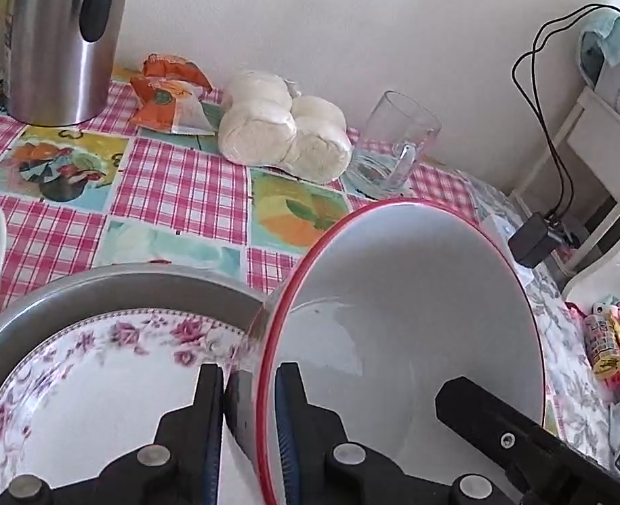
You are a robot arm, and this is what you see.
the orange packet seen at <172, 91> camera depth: 405 millimetres
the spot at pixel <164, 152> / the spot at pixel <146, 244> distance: 128 millimetres
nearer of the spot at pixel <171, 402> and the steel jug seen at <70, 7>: the spot at pixel <171, 402>
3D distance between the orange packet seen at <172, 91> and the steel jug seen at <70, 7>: 147 millimetres
